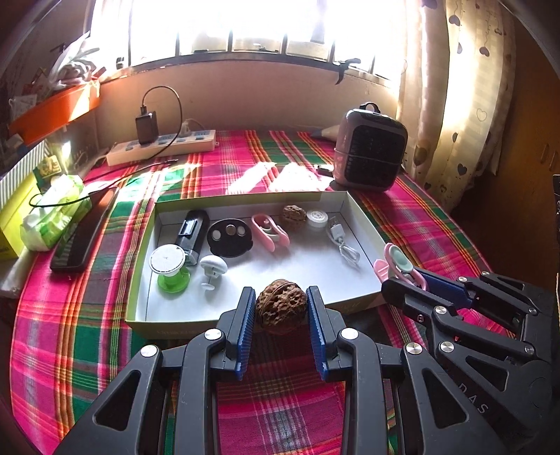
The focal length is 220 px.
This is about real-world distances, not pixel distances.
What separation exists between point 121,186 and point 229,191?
0.20 m

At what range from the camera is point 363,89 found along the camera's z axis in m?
0.50

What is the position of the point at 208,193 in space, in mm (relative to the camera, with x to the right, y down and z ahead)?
(-102, -64, 293)

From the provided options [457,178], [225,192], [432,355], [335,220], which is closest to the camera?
[432,355]

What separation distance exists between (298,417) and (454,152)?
0.96m

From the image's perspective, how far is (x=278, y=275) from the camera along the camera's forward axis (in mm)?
209

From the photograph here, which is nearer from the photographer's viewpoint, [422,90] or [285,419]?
[285,419]

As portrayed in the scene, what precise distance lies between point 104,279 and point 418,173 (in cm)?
64.2

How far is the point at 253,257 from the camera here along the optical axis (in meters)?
0.22

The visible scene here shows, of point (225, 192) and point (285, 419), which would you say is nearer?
point (285, 419)

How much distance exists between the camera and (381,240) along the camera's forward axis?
0.21 metres

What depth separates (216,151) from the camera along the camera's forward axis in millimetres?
405

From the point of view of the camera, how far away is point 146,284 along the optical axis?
0.564ft

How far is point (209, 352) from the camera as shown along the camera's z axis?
2.72 inches

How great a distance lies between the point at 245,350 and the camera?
79 mm

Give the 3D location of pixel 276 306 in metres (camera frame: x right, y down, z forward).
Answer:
(-0.002, 0.034, 0.103)

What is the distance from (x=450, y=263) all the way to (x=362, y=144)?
227mm

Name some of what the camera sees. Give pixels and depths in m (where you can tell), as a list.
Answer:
- pink clip (270,231): 0.233 m
- black comb (84,235)
- tissue pack (53,214)
- green spool (170,270): 0.160 m
- white hook (212,270): 0.183 m
- white USB cable (345,245)
